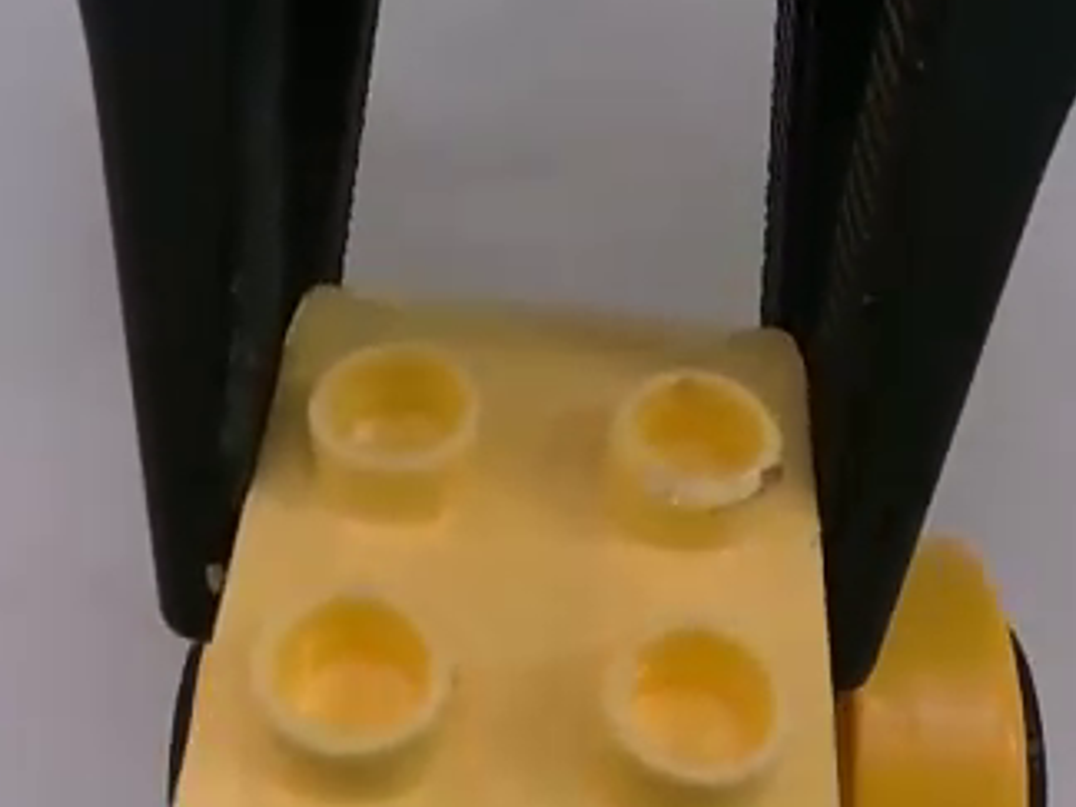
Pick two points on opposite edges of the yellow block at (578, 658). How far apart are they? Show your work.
True size ≈ 3.2 cm
Opposite edges: (216, 625), (828, 681)
Size in the image = sqrt((828 - 216)^2 + (681 - 625)^2) = 615 px
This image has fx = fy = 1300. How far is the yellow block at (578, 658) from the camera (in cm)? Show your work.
Depth = focal length * true size / size in the image = 1300 * 3.2 / 615 = 6.8 cm
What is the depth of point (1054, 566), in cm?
13.6
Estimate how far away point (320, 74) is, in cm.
9.5
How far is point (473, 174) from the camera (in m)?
0.173
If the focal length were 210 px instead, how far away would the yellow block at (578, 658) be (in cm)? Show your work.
Depth = focal length * true size / size in the image = 210 * 3.2 / 615 = 1.1 cm
